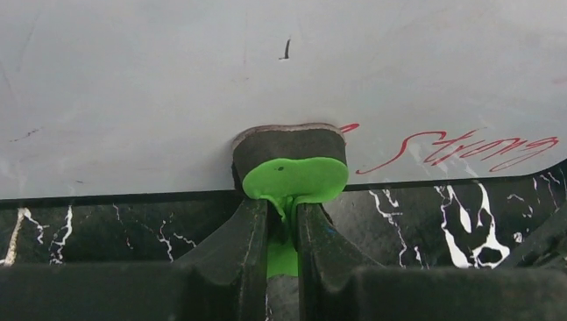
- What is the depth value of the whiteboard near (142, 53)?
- 9.0 cm
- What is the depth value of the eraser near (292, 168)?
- 11.9 cm
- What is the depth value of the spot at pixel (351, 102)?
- 12.0 cm
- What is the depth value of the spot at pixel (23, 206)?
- 13.9 cm
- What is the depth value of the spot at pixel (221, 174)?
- 14.9 cm
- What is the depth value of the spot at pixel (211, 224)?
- 16.2 cm
